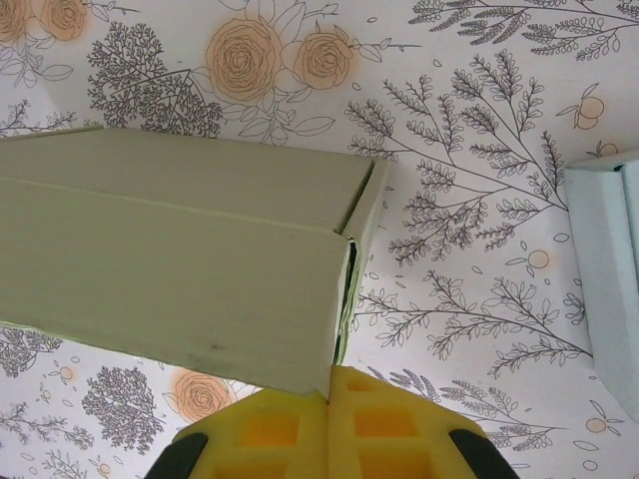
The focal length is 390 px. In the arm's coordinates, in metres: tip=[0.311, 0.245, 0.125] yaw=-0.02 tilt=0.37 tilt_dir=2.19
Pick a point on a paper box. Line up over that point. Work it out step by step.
Paper box: at (181, 259)
Going straight down, the gripper lands at: (372, 276)
Offset right in the picture ≈ -0.033 m
Offset up in the picture ≈ 0.030 m
Picture right, in the arm's axes = (cos(yaw), sin(yaw)) = (cos(-0.02), sin(-0.02)) = (1.000, -0.020)
Picture up, in the arm's axes = (-sin(yaw), cos(yaw)) = (0.020, 1.000)
Move = offset right · picture right + offset up · picture up = -0.033 · (1.000, -0.020) + 0.030 · (0.020, 1.000) = (-0.032, 0.031) m
Target = tip + move = (0.311, 0.245) + (-0.032, 0.031) = (0.279, 0.276) m
Length of the move = √((-0.032)² + 0.031²) = 0.045 m
Lined up before the move (within 0.02 m)? 0.045 ≥ 0.02, so no
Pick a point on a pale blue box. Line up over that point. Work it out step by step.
Pale blue box: at (609, 270)
Going straight down, the gripper lands at: (372, 276)
Offset right in the picture ≈ 0.093 m
Offset up in the picture ≈ 0.014 m
Picture right, in the arm's axes = (cos(yaw), sin(yaw)) = (cos(-0.02), sin(-0.02)) = (1.000, -0.020)
Picture up, in the arm's axes = (-sin(yaw), cos(yaw)) = (0.020, 1.000)
Move = offset right · picture right + offset up · picture up = 0.093 · (1.000, -0.020) + 0.014 · (0.020, 1.000) = (0.093, 0.012) m
Target = tip + move = (0.311, 0.245) + (0.093, 0.012) = (0.404, 0.257) m
Length of the move = √(0.093² + 0.012²) = 0.094 m
Lined up before the move (within 0.02 m)? 0.094 ≥ 0.02, so no
